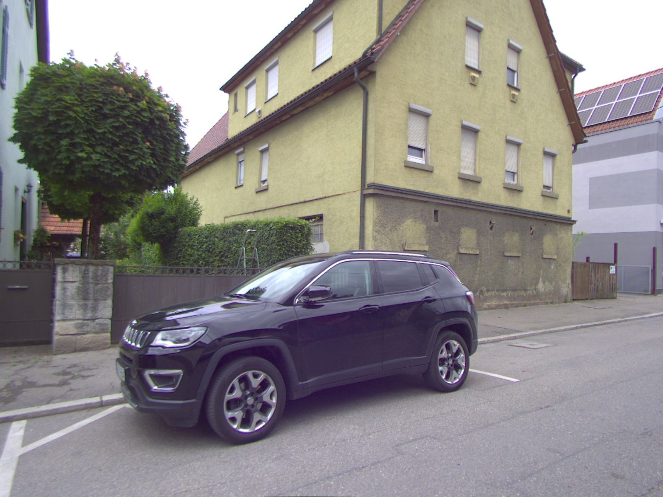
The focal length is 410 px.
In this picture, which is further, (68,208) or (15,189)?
(68,208)

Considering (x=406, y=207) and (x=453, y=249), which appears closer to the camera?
(x=406, y=207)

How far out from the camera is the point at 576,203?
2314 cm

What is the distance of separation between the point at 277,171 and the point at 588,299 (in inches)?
472

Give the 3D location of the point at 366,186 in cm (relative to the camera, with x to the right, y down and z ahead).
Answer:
(83, -140, 969)

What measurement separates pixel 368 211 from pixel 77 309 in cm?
633

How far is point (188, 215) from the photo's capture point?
48.3 ft

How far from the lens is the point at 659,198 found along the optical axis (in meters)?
21.4

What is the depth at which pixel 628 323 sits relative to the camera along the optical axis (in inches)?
417

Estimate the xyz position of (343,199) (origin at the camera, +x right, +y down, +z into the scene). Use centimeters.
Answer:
(30, -122, 1054)

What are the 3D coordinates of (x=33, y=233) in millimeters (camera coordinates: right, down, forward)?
(-9733, -478, 12814)

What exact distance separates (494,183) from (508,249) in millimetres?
2044

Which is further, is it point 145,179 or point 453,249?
point 453,249

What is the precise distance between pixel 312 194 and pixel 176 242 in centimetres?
555

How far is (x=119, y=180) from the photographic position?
709 centimetres

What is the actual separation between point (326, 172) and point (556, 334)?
6.59 m

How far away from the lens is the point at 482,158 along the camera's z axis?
12521mm

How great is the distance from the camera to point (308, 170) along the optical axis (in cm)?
1195

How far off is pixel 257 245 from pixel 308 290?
5.66 m

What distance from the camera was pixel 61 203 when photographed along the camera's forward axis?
12.3 metres

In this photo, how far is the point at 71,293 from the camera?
6.25m

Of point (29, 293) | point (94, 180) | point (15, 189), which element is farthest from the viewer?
point (15, 189)

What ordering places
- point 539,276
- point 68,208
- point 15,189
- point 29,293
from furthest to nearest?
point 539,276 > point 68,208 > point 15,189 > point 29,293
